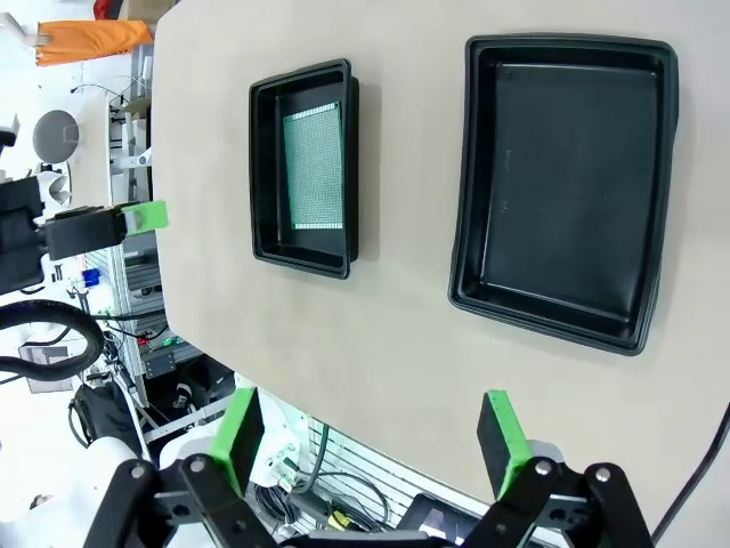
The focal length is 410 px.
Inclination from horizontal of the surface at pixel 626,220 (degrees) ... 3
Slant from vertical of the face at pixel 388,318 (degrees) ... 90
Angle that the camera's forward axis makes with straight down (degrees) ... 42
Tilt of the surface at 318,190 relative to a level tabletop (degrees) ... 1
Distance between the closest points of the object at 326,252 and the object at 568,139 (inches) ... 4
